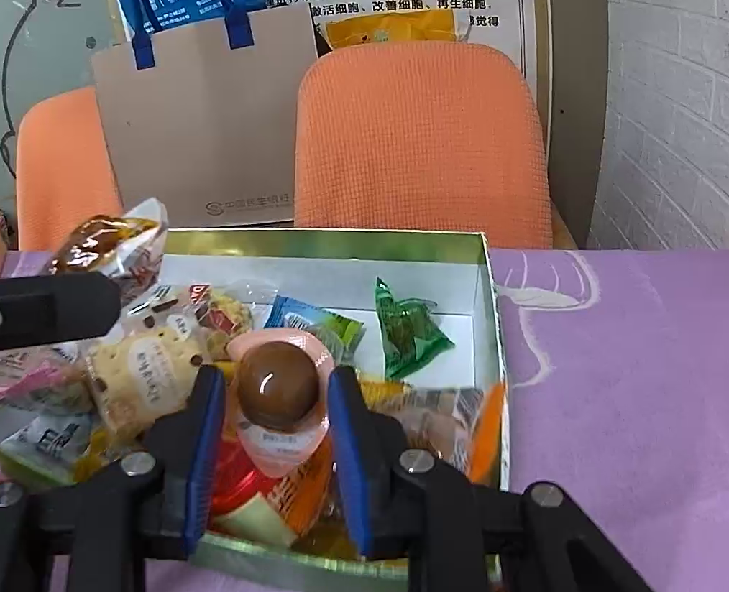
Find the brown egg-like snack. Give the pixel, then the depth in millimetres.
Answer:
(277, 384), 115 millimetres
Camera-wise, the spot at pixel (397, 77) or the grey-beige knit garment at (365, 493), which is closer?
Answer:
There isn't a grey-beige knit garment in this view.
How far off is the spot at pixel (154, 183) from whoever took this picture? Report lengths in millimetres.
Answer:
727 millimetres
